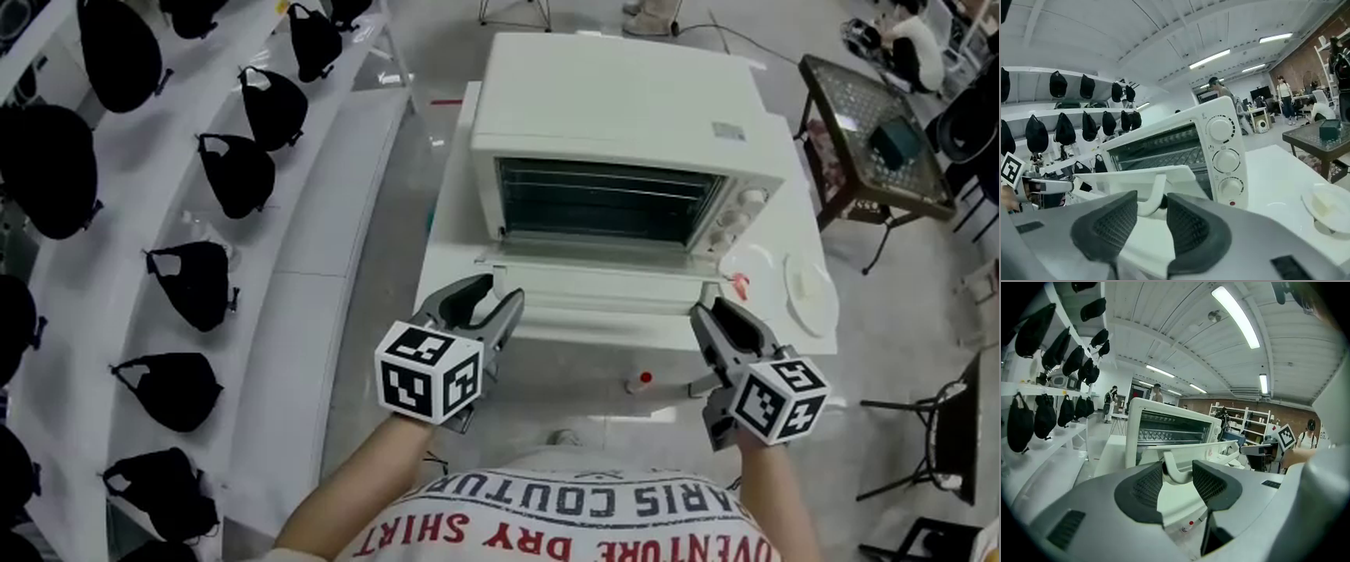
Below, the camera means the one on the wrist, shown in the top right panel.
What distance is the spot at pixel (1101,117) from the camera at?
Maybe 107.3 cm.

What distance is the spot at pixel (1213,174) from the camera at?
Maybe 22.5 cm.

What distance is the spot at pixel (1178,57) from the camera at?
Maybe 277.3 cm.

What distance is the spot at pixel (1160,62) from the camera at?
Maybe 273.0 cm.

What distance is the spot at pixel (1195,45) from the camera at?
Maybe 229.6 cm.

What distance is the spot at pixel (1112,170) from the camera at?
Maybe 34.8 cm.

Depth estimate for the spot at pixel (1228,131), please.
18.8 cm or so.

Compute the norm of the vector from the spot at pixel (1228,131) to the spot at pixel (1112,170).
The distance is about 37.8 cm.

